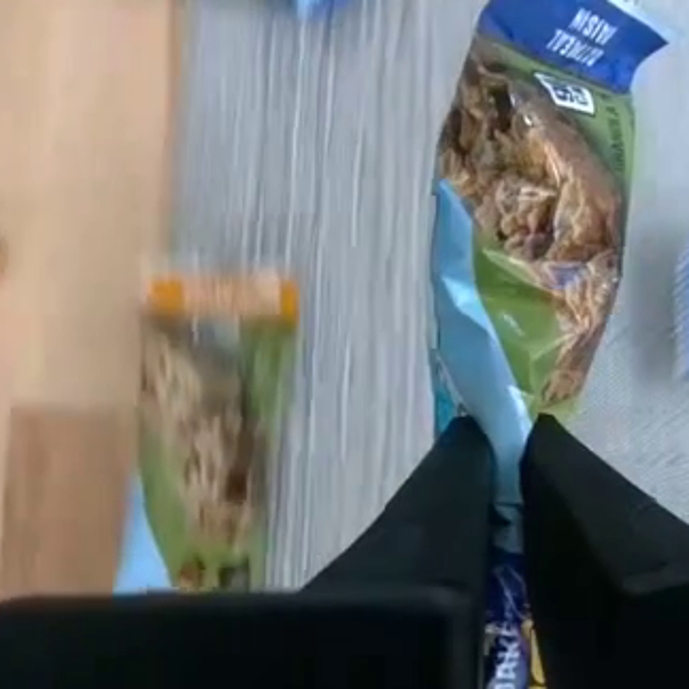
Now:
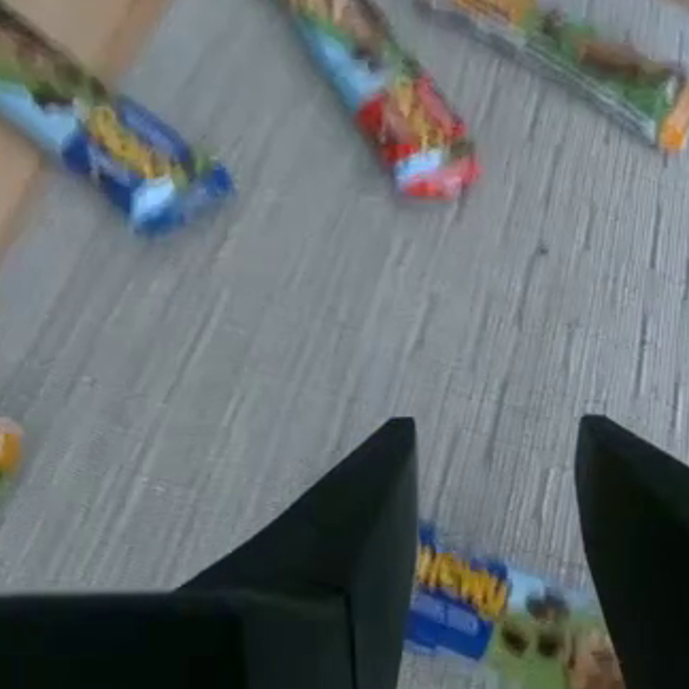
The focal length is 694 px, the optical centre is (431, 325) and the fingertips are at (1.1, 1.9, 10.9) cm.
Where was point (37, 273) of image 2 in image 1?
[228, 107]
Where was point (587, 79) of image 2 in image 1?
out of view
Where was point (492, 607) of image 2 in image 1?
out of view
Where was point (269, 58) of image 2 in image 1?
out of view
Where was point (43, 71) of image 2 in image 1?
out of view
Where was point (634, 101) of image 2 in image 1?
out of view
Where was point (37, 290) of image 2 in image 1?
[236, 126]
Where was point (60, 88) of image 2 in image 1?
out of view
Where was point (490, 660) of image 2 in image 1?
out of view
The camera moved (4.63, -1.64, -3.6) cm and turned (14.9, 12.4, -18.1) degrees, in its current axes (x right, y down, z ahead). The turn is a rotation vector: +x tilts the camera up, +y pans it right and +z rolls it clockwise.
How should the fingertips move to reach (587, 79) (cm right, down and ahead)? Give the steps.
Same point in image 1: out of view, so can't triangulate
Depth by eye ≈ 31.3 cm
Right of the camera = (x − centre x) × depth ÷ focal length = (587 − 431) × 31.3 ÷ 694 = 7.0 cm
Down from the camera = (y − centre y) × depth ÷ focal length = (79 − 325) × 31.3 ÷ 694 = -11.1 cm
From the fingertips = (right, down, depth) − fingertips = (7.0, -11.1, 31.3) − (1.1, 1.9, 10.9) = (5.9, -13.0, 20.4) cm
Between the fingers? no
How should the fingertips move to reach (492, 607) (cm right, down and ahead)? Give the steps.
Same point in image 1: out of view, so can't triangulate
Depth by eye ≈ 20.2 cm
Right of the camera = (x − centre x) × depth ÷ focal length = (492 − 431) × 20.2 ÷ 694 = 1.8 cm
Down from the camera = (y − centre y) × depth ÷ focal length = (607 − 325) × 20.2 ÷ 694 = 8.2 cm
From the fingertips = (right, down, depth) − fingertips = (1.8, 8.2, 20.2) − (1.1, 1.9, 10.9) = (0.7, 6.3, 9.3) cm
Between the fingers? no
